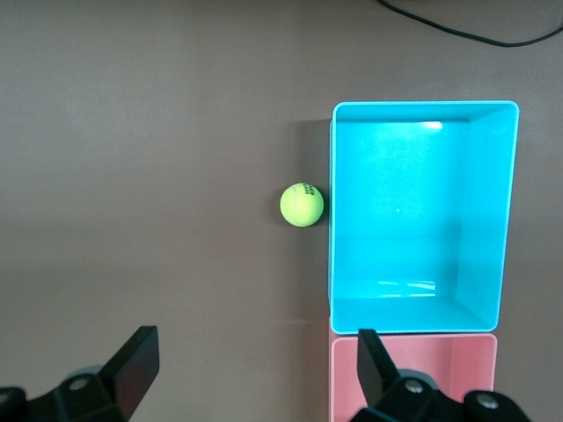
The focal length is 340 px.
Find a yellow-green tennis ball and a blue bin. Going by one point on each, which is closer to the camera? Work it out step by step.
Yellow-green tennis ball: pixel (302, 204), depth ≈ 49.1 cm
Blue bin: pixel (423, 169), depth ≈ 54.2 cm
Compare the depths: 49.1 < 54.2
Answer: yellow-green tennis ball
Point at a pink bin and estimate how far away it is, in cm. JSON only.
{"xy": [460, 360], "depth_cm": 56.7}
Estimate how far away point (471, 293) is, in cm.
52.4
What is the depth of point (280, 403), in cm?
60.4
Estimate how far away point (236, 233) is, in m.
0.559
